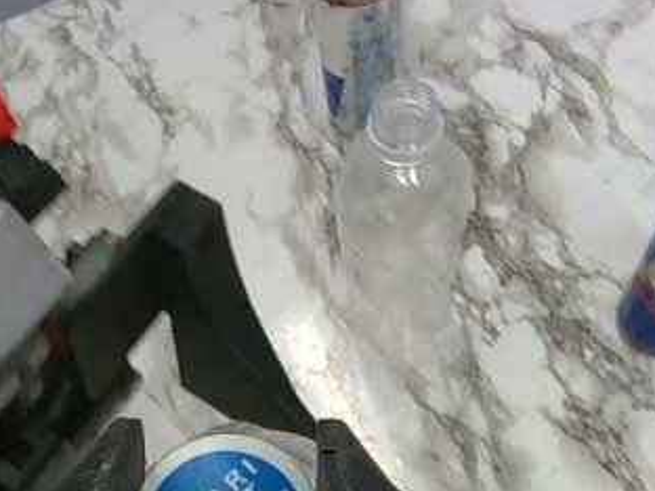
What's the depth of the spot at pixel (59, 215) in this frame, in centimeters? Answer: It's roughly 58.7 cm from the lens.
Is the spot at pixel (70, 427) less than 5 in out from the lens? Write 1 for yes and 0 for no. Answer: 0
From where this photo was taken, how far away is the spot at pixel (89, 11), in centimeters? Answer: It's about 68.4 cm away.
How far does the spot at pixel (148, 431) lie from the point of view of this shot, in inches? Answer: Roughly 19.7 in.
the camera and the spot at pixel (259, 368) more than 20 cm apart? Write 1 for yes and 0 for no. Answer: 1
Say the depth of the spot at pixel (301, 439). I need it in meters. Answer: Roughly 0.280 m from the viewpoint.
